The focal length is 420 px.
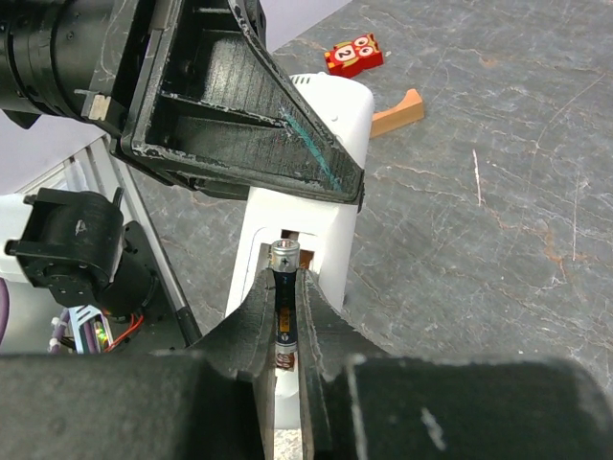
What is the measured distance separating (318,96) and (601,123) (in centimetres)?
37.2

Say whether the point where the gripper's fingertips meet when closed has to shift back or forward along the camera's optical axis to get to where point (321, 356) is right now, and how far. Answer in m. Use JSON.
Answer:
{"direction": "back", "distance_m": 0.076}

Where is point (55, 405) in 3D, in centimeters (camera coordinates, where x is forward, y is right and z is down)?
(3.0, -1.9, 1.3)

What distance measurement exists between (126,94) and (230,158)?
46 millimetres

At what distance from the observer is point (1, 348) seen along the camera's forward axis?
46.4cm

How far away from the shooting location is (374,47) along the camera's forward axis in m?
0.53

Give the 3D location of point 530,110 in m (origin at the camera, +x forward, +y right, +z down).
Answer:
(0.438, 0.233, -0.124)

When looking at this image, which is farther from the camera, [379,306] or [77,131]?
[77,131]

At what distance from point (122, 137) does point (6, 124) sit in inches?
21.35

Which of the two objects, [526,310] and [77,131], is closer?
[526,310]

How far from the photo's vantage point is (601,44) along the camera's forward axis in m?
0.46

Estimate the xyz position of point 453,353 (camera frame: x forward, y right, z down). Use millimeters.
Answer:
(334, 117, 99)

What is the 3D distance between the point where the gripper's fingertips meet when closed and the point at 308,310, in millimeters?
48

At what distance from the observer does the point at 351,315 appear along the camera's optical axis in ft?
1.23

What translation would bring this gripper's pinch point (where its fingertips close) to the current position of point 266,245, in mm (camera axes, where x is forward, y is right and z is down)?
(12, -9, -11)

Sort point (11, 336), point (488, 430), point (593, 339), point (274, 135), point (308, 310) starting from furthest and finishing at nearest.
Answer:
point (11, 336) → point (593, 339) → point (274, 135) → point (308, 310) → point (488, 430)

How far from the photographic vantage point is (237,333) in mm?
88

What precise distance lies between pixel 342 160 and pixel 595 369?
278 mm

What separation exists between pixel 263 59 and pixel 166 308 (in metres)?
0.33

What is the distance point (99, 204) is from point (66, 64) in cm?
20.9

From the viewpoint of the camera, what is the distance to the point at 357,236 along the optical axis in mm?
415

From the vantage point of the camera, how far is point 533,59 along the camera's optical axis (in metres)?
0.47

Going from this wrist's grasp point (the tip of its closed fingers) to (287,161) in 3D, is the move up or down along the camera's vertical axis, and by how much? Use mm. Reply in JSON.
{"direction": "up", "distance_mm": 43}

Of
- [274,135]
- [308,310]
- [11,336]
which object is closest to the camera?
[308,310]

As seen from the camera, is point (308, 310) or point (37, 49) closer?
point (308, 310)

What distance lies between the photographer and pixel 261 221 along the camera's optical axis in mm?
161

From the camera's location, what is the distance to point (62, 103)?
179 mm
